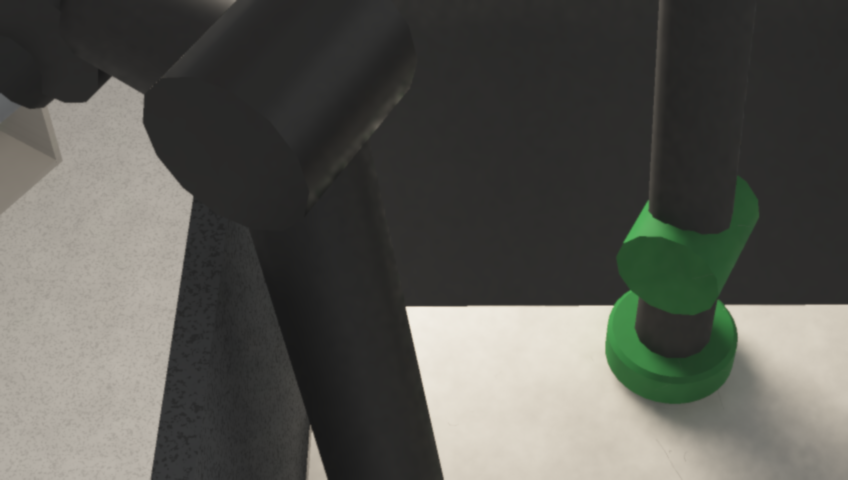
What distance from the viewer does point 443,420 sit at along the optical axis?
1202 millimetres

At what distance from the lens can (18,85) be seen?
905mm

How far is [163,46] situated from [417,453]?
270 mm

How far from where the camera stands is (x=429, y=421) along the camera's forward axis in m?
0.848

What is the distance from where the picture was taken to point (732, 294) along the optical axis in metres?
1.744

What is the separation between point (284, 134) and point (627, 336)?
63.6 centimetres

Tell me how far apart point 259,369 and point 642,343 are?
395 mm

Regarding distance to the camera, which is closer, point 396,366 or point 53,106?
point 396,366

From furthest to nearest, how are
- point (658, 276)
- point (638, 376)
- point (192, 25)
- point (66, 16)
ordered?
point (638, 376) → point (658, 276) → point (66, 16) → point (192, 25)

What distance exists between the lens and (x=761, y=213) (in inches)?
64.56

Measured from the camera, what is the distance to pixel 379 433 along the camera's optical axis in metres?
0.808

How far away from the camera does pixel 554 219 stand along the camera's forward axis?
1650 millimetres

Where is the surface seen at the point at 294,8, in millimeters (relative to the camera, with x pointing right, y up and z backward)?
(-56, 101, -655)

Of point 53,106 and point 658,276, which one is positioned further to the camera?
point 53,106

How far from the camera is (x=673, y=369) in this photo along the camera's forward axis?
118.8cm

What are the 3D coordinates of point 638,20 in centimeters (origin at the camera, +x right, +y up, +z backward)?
(20.4, 20.9, -143.7)

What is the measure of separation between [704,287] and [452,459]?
24.2 centimetres

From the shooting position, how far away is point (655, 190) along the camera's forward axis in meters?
1.079

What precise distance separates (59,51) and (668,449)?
1.884 feet

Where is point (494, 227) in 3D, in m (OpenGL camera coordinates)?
(0.078, 0.014, -1.661)

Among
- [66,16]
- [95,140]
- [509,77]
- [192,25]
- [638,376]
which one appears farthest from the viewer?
[95,140]

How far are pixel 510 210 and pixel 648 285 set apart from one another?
20.68 inches

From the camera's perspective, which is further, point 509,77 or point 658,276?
point 509,77
